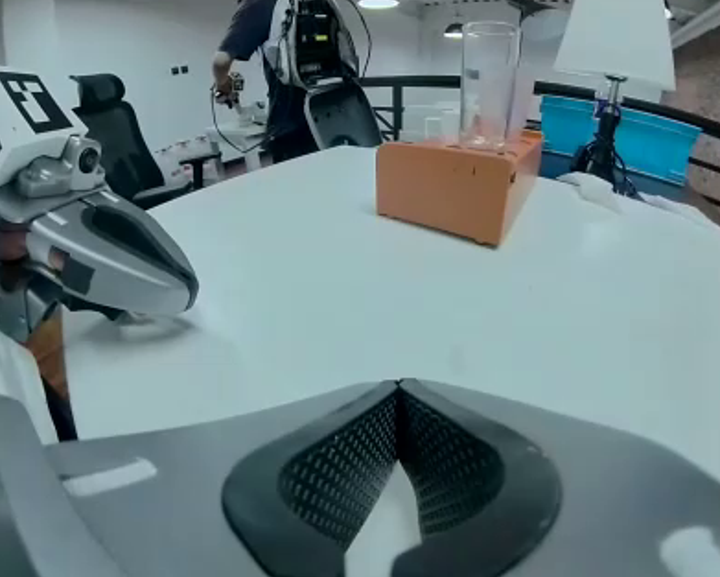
**Distance from camera: which is greater, the box @ x=459, y=179 or pixel x=564, y=105?**
Pixel x=564, y=105

**What distance is the lamp @ x=615, y=30 from the camera at? No need to be exact.**
188 mm

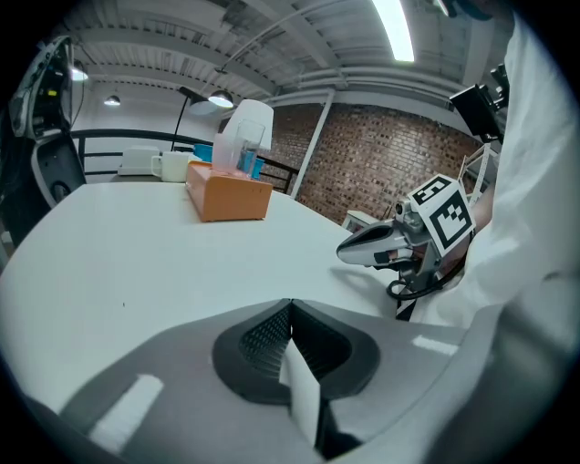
**Distance from camera: which is greater, the box @ x=228, y=196 or the mug @ x=168, y=167?**
The mug

**What distance is the cup @ x=238, y=149 from the camera at? No need to be exact.**
269 mm

